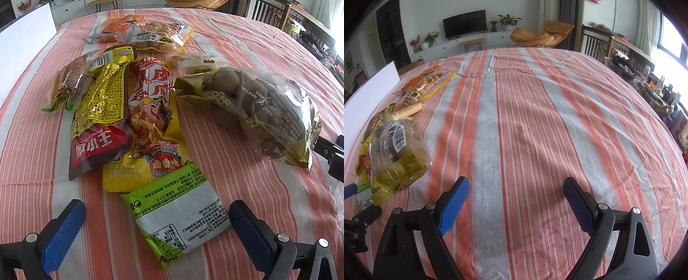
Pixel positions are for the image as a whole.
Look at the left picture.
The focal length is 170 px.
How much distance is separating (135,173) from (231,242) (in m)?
0.078

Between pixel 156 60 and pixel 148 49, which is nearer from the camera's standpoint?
pixel 156 60

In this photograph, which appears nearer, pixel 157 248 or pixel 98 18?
pixel 157 248

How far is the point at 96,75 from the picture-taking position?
0.156 m

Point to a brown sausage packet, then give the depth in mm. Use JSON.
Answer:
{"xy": [70, 81], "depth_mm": 140}

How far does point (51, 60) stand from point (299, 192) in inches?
14.63

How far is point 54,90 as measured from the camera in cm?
14.0

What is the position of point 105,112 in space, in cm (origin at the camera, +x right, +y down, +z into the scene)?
(-4.9, -2.1, 11.9)

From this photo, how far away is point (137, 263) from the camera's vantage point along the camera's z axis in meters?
0.082

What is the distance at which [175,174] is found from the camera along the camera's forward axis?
101mm

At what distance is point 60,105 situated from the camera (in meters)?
0.149

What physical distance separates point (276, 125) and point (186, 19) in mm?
356

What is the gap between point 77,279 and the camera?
6.9 cm

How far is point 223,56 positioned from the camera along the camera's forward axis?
218mm

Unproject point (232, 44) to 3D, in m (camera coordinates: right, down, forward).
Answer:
(0.107, -0.167, 0.251)

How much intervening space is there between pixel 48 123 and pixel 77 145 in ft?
0.210

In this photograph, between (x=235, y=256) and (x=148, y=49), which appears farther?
(x=148, y=49)

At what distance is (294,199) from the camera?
0.366 ft
